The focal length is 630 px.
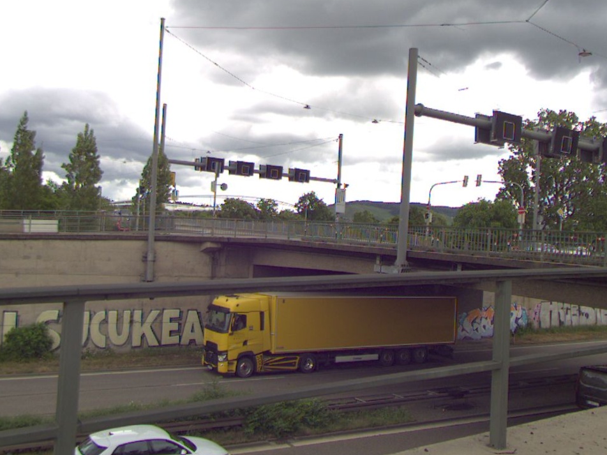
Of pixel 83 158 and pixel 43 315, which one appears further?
pixel 83 158

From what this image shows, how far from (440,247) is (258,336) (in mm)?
10347

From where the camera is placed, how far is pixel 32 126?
47675mm

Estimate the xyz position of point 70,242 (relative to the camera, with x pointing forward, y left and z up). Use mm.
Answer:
(32482, 12358, -743)

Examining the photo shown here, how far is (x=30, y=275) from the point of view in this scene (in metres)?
31.4

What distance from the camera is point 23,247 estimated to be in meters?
31.1

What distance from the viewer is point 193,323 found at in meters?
36.5

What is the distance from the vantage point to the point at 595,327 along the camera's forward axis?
58.5 meters

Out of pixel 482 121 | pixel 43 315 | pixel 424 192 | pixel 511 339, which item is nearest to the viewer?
pixel 482 121

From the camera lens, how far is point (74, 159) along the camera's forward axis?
43.5m

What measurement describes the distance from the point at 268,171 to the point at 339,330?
2711 centimetres

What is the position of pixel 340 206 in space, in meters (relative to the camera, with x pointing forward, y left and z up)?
(64.68, -3.70, 2.07)

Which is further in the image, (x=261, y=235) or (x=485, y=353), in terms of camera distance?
(x=485, y=353)

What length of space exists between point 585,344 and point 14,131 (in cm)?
4560

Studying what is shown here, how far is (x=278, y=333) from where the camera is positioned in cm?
3263

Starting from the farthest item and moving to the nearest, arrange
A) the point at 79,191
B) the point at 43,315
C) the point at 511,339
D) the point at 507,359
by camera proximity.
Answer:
1. the point at 511,339
2. the point at 79,191
3. the point at 507,359
4. the point at 43,315

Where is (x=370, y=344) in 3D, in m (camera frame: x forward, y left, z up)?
(36.91, -3.84, -6.54)

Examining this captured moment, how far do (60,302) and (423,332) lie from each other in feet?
69.1

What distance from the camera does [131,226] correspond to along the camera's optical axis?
42.4 m

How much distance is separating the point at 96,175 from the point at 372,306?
21.8m

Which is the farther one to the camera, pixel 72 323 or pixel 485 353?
pixel 485 353

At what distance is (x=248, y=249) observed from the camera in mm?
38445

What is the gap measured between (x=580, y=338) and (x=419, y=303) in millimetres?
20818
